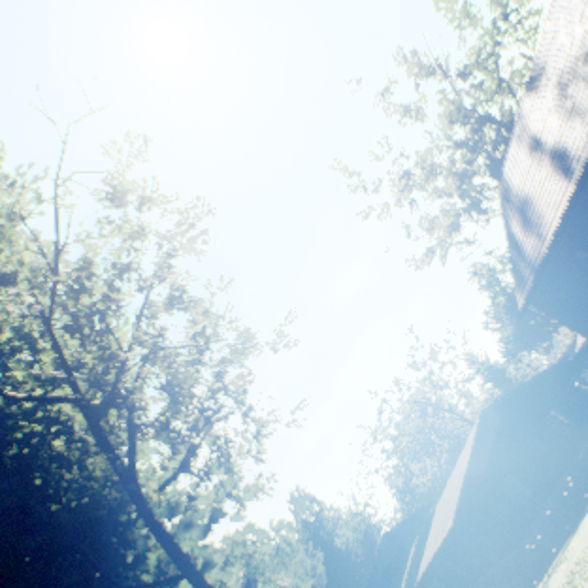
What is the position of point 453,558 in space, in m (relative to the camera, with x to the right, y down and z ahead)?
(11.07, 18.34, 39.06)

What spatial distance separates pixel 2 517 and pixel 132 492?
14.8ft

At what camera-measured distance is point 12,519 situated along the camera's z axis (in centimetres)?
1925

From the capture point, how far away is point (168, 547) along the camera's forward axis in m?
15.6

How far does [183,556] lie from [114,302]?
22.5 ft

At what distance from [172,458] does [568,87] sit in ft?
56.6

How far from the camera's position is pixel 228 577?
2213 centimetres

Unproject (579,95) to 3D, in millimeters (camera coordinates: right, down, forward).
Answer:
(8763, -6022, 17806)

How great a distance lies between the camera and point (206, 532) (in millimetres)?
21140

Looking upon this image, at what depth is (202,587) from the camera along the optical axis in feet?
50.2

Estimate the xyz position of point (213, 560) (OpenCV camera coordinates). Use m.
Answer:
(-2.70, 9.49, 21.25)

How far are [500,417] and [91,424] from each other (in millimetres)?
24664

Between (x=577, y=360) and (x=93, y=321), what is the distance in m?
29.1

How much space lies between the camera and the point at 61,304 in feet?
83.3

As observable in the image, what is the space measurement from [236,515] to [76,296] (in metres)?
10.4

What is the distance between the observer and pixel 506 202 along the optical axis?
2633cm

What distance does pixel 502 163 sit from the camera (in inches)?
1113

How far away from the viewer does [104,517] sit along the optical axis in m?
20.1
